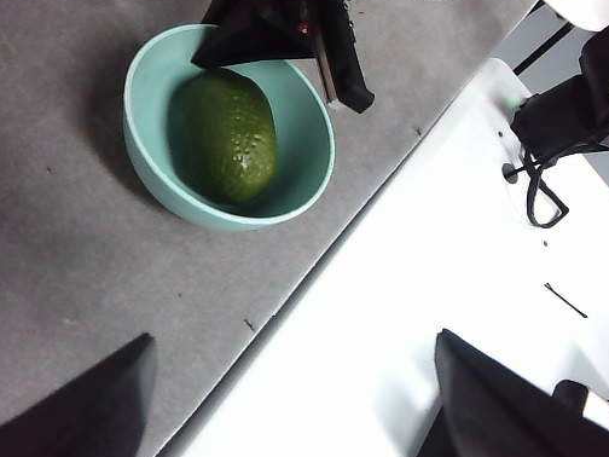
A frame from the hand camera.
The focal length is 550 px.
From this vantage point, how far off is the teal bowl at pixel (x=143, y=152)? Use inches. 10.5 in
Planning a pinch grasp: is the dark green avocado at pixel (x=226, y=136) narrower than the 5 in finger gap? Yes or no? yes
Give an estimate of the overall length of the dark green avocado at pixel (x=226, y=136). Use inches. 3.1 in
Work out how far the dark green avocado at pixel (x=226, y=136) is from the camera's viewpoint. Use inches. 11.6 in
